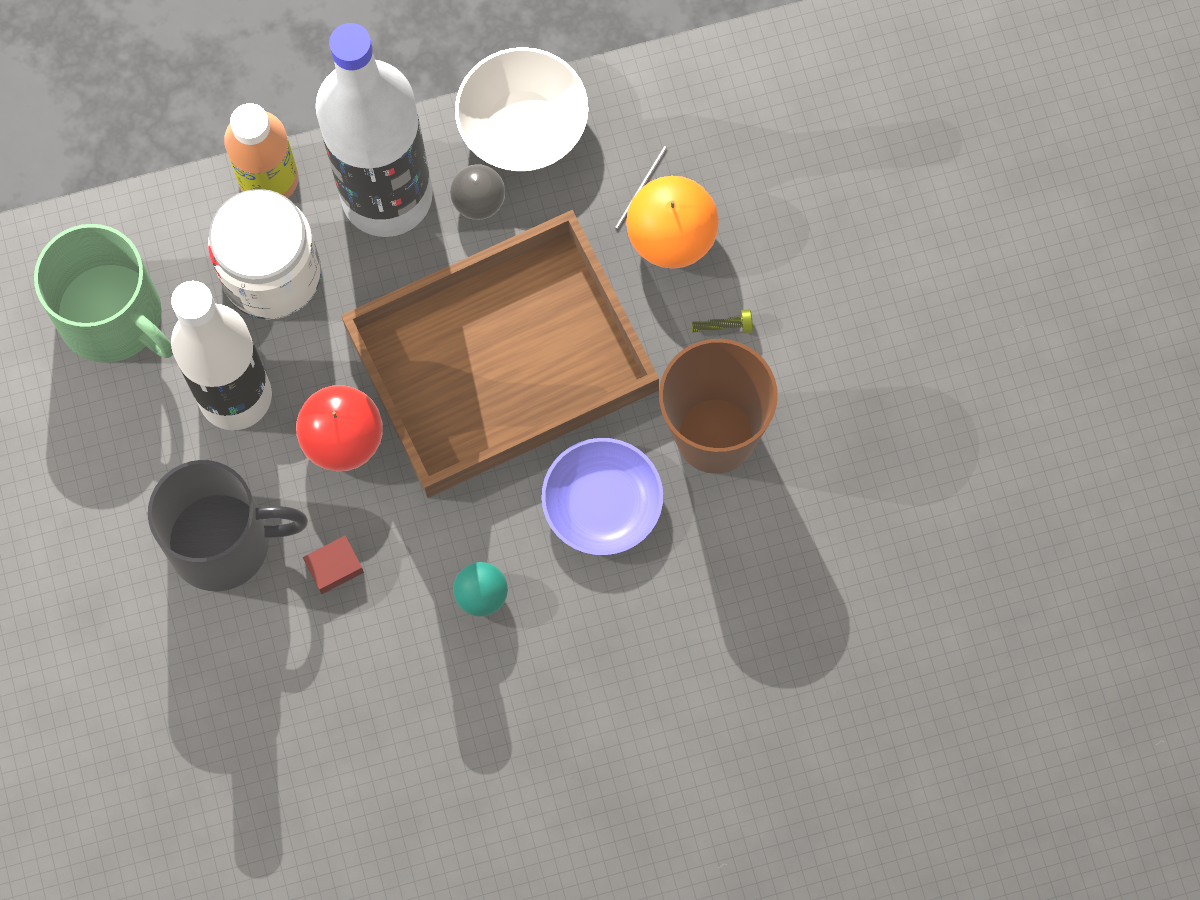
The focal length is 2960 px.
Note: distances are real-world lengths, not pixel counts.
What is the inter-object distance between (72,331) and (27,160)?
1.14 meters

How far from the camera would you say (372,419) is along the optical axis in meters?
2.34

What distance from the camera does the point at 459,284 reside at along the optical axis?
242.0 centimetres

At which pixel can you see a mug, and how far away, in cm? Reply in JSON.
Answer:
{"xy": [214, 525], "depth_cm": 236.5}

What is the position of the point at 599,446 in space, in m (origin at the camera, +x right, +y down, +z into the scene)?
(0.000, -0.003, 2.367)

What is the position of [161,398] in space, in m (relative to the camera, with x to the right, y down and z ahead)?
(-0.355, -0.042, 2.400)

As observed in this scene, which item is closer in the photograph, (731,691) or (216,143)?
(731,691)

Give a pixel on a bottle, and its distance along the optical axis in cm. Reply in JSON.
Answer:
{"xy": [373, 138], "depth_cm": 224.9}

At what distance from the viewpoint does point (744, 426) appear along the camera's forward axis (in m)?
2.38

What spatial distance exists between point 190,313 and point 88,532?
10.92 inches

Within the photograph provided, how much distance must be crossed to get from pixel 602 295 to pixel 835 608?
1.046 feet

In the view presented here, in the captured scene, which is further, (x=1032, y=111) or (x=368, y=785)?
(x=1032, y=111)

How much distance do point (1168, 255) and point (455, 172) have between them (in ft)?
1.93

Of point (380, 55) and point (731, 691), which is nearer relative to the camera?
point (731, 691)

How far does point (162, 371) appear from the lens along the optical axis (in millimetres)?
2407

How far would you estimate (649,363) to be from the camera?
2368mm

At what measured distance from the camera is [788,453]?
2.38 metres

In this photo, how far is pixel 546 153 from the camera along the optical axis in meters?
2.45

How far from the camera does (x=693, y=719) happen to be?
2.32 meters
